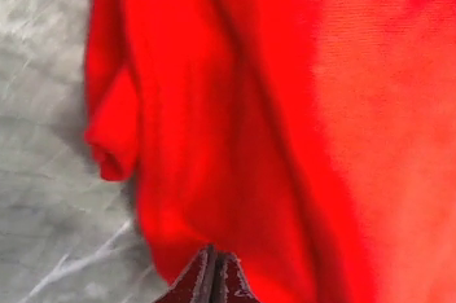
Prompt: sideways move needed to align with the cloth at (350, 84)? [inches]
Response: 1.2 to the right

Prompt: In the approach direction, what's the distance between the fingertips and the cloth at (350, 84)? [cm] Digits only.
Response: 1.1

